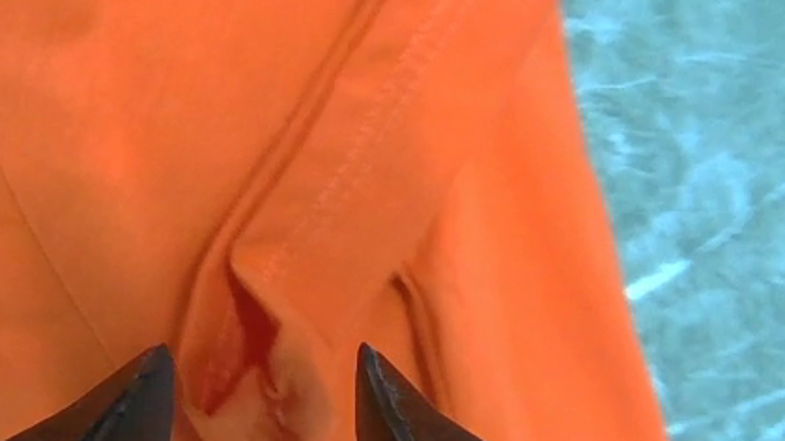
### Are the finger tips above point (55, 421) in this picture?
Yes.

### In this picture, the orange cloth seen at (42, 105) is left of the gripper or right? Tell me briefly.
Confirmed: left.

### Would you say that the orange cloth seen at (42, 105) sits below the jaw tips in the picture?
No.

